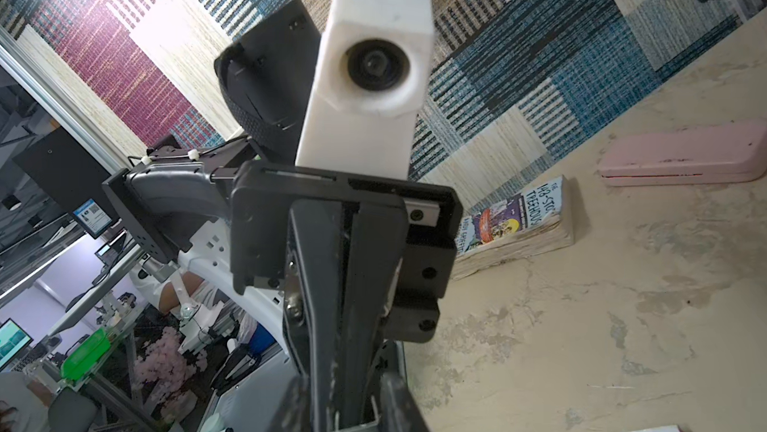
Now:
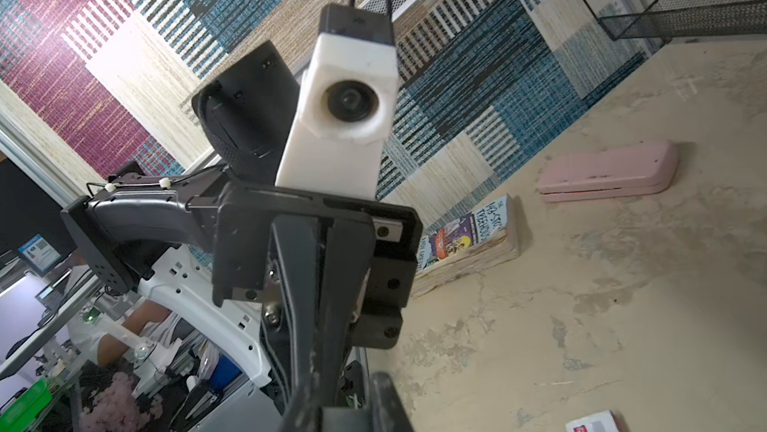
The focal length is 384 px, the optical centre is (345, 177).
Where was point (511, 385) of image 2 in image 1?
[559, 383]
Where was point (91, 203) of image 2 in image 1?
[129, 175]
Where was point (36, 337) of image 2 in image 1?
[92, 293]
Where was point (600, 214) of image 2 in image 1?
[673, 203]
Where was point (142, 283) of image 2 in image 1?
[181, 255]
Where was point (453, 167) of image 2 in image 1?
[502, 144]
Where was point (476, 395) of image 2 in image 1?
[519, 390]
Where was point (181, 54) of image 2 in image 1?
[221, 23]
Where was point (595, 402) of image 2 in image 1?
[660, 414]
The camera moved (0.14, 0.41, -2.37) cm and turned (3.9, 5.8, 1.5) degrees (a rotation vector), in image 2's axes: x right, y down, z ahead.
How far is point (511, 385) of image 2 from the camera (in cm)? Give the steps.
In image 1: (559, 383)
Lens distortion: small, but non-square pixels can throw off triangulation
Depth ≈ 41.4 cm
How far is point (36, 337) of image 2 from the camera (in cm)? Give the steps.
In image 1: (92, 293)
Lens distortion: small, but non-square pixels can throw off triangulation
Depth ≈ 81.8 cm
